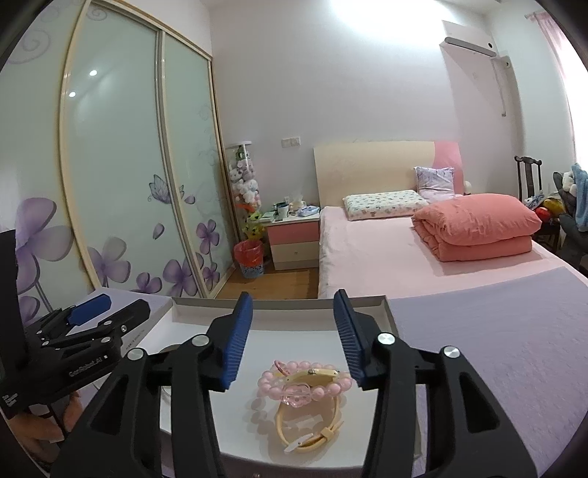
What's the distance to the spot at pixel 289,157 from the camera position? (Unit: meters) 2.053m
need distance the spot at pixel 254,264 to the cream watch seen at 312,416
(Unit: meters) 1.838m
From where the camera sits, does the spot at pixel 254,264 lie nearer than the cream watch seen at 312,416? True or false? False
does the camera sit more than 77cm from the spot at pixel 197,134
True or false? True
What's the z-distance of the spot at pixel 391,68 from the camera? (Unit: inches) 62.8in
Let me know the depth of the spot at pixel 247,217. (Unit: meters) 2.141m
